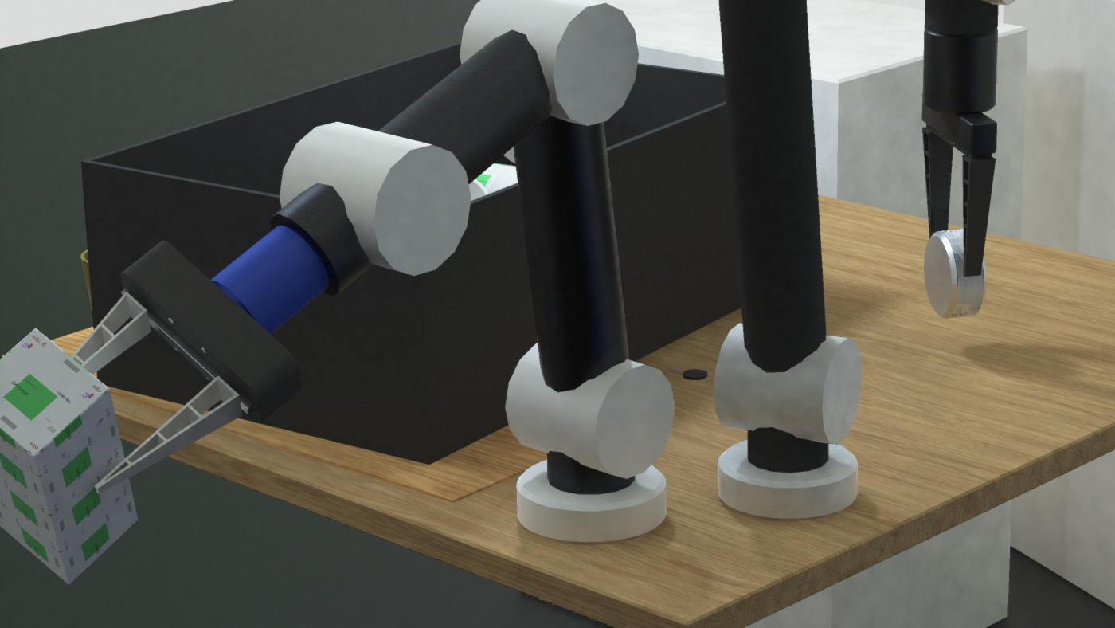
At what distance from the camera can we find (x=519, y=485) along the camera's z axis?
230.6cm

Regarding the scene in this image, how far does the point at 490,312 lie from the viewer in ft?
8.13

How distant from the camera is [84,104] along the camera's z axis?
23.291ft

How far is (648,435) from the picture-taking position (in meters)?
2.27

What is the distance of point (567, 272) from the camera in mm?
2207

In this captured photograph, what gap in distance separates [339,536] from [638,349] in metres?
1.74

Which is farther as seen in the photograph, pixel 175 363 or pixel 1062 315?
pixel 1062 315

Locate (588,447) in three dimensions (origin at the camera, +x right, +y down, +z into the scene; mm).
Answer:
(25, 107, 2240)

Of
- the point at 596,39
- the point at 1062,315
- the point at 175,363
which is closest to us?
the point at 596,39

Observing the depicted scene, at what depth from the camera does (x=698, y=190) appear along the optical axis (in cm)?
273.7

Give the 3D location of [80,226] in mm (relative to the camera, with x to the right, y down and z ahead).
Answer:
(-1036, -189, 6037)

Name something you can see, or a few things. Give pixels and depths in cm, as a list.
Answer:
- key (690, 374): 265.3 cm
- can (951, 278): 264.8 cm

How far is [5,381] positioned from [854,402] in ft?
2.61

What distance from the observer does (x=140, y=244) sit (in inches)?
101.38

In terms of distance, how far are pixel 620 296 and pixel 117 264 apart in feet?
1.91

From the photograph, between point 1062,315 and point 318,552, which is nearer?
point 1062,315

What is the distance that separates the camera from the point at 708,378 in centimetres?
264.8

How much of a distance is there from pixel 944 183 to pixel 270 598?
5.668 ft
